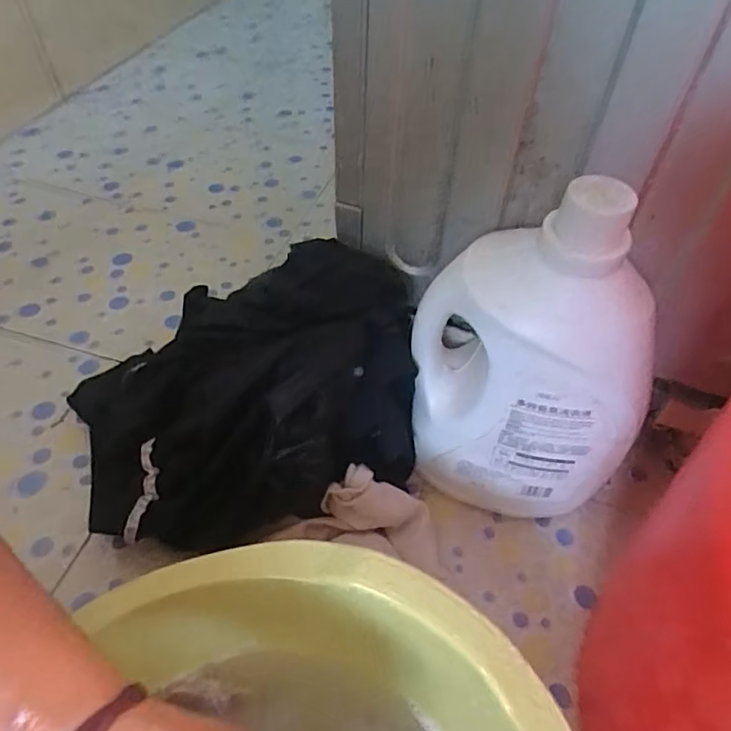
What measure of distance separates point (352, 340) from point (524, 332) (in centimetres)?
15.5

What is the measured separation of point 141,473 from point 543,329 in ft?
1.200

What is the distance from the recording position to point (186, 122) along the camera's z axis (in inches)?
44.95

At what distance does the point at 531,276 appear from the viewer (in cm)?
38.0

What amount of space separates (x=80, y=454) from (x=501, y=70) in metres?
0.557

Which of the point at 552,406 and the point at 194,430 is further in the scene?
the point at 194,430

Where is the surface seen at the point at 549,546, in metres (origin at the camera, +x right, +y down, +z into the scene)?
(0.185, 0.182, 0.554)

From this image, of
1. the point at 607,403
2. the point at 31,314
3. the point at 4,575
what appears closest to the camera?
the point at 4,575

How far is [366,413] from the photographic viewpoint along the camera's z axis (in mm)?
506

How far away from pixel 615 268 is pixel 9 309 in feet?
2.433

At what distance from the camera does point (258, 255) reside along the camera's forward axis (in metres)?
0.833

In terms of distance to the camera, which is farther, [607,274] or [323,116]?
[323,116]

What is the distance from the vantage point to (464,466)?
0.531 meters

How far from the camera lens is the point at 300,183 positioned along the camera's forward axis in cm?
97.4

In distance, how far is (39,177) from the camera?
0.957 m

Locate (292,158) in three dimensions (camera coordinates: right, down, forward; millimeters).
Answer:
(-132, -375, 1005)

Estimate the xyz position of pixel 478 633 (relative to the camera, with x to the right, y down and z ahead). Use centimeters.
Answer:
(6.8, 16.2, 33.4)

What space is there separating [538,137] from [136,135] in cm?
92.8

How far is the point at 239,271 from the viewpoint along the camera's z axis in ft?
2.680

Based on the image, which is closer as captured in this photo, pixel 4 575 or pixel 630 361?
pixel 4 575

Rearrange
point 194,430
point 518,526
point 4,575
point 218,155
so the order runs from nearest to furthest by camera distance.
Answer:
point 4,575, point 194,430, point 518,526, point 218,155

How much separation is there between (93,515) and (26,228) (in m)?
0.549

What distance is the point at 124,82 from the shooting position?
1193 mm
